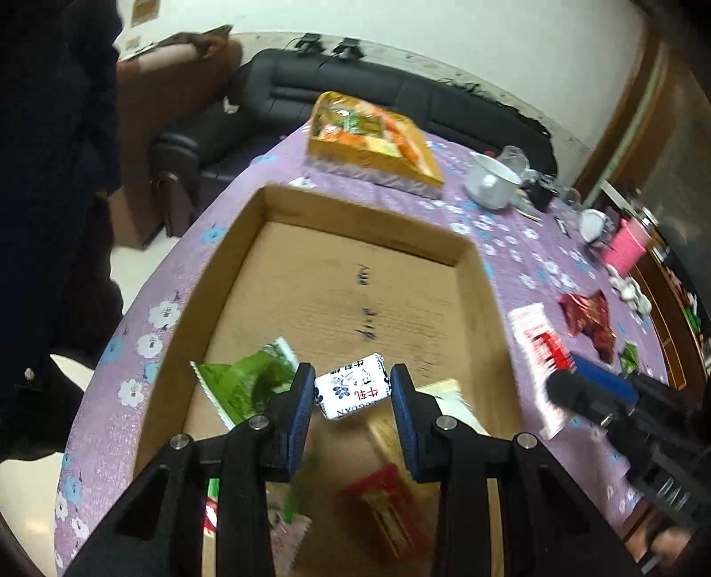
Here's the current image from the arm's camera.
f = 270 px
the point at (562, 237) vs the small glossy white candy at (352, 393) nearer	The small glossy white candy at (352, 393).
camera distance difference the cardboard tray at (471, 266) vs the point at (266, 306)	50 mm.
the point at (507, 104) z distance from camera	1112 mm.
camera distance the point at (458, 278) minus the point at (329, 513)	134 mm.
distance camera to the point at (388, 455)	134 mm.
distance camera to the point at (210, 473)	63 mm.
